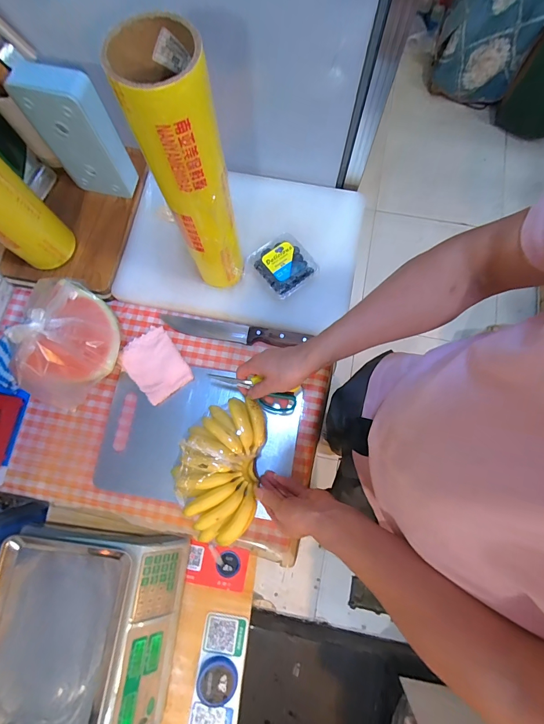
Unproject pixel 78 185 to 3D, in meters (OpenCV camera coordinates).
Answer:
(-0.389, -0.354, 0.679)

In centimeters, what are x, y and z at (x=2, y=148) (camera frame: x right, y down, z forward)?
(-49.7, -39.2, 62.4)

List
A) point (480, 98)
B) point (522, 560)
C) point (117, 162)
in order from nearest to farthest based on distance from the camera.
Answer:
1. point (522, 560)
2. point (117, 162)
3. point (480, 98)

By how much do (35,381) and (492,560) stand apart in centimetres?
62.1

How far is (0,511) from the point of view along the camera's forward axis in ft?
2.28

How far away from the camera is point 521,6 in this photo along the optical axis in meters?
1.44

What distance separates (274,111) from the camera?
0.61 meters

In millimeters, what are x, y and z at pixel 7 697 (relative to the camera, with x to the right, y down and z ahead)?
(-461, 586, 574)

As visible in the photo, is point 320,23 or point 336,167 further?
point 336,167

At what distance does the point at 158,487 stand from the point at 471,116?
2.31m

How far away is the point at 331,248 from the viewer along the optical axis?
2.315 ft

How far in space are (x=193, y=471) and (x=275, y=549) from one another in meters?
0.20

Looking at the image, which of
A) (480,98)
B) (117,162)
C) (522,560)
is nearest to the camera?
(522,560)

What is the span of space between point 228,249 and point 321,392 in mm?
292

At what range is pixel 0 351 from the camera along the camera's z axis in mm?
619

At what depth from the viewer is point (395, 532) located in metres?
0.41

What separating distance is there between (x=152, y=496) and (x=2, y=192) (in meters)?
0.52

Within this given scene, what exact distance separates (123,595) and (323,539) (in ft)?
1.33

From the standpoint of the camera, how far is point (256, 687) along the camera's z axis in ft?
3.86

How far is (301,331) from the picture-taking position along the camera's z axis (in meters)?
0.62

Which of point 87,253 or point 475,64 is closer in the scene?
point 87,253

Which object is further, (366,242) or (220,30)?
(366,242)

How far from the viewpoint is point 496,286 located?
382mm
